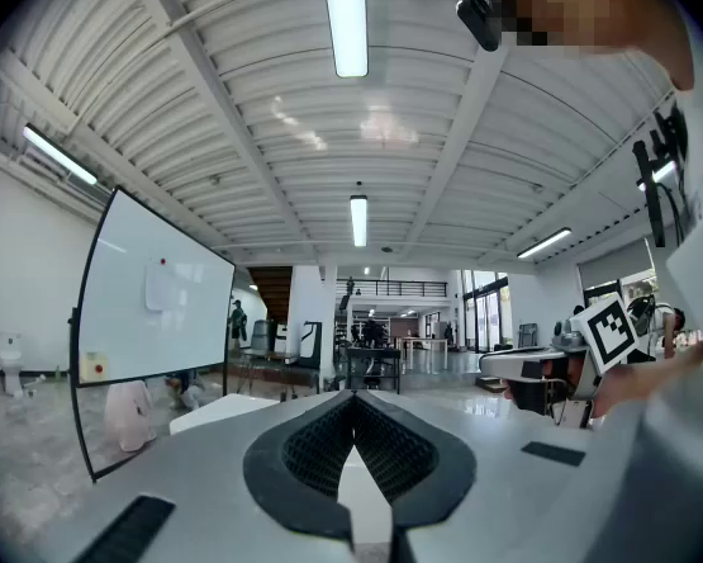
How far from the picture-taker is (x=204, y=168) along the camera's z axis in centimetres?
180.0

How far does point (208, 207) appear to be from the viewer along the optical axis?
2544 millimetres

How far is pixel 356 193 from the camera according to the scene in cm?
240.5

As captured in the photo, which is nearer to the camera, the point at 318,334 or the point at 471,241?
the point at 471,241

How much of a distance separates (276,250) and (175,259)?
3362 millimetres

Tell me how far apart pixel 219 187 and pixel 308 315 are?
135.33 inches

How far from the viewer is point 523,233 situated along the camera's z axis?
271.4 cm

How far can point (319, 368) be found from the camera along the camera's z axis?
3881mm

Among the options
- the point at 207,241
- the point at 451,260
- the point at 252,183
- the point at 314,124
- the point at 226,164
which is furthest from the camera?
the point at 451,260

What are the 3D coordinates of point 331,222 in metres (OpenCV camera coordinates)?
(-0.335, -0.982, 3.122)

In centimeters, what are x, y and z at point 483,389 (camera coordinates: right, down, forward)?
(274.8, 221.0, 313.7)

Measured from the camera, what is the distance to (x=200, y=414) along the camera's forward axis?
91.8 centimetres

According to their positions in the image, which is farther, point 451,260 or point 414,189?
point 451,260

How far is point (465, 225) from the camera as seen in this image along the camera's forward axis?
9.443ft

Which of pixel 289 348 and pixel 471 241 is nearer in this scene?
pixel 471 241

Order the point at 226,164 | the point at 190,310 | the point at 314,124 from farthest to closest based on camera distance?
1. the point at 226,164
2. the point at 314,124
3. the point at 190,310

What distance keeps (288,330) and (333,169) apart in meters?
3.309

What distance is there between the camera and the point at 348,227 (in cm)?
328.5

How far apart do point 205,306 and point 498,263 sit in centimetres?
557.9

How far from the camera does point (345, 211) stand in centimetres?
280.9

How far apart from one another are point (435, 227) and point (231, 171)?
3.100 m

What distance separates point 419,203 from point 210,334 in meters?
2.815

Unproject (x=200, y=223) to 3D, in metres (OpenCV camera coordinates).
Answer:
(-2.652, -1.062, 2.843)
